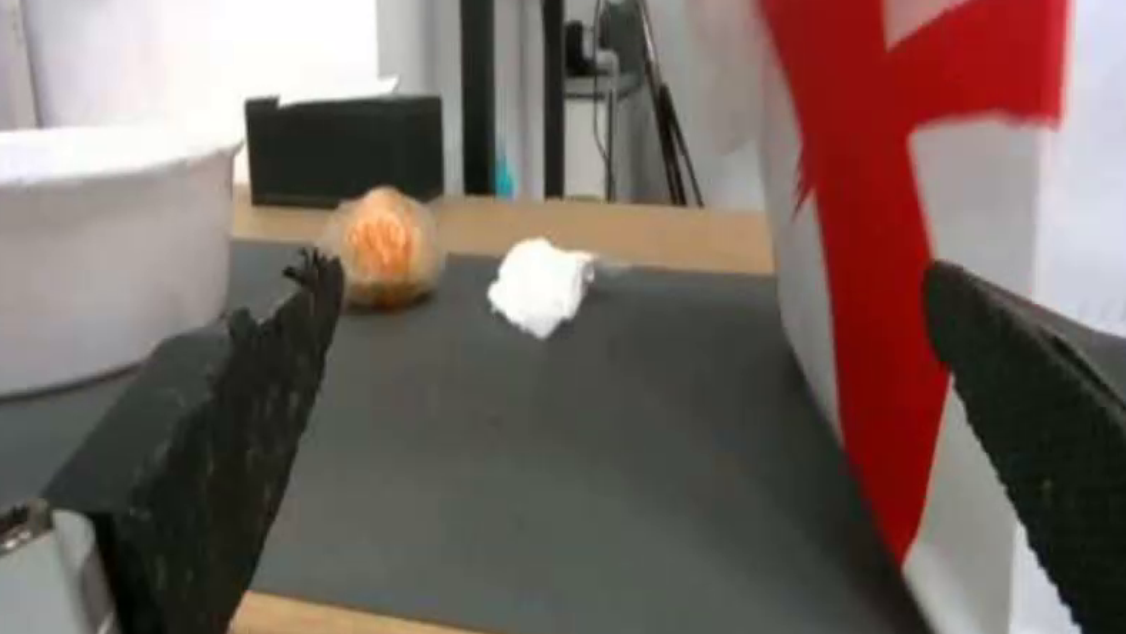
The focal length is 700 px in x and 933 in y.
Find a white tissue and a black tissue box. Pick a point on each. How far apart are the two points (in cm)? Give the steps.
White tissue: pixel (540, 286), depth ≈ 50.6 cm
Black tissue box: pixel (316, 154), depth ≈ 78.9 cm
Offset across the image ≈ 29.0 cm
Depth offset = 78.9 - 50.6 = 28.3 cm
Straight-line distance = √(offset across the image² + depth offset²) = √(29.0² + 28.3²) = 40.5 cm
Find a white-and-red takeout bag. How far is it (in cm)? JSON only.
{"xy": [976, 0], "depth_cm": 17.8}
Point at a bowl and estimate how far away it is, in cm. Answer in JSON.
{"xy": [54, 250], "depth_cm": 35.8}
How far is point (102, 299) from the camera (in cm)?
38.0
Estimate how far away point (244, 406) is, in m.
0.093
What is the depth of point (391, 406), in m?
0.373
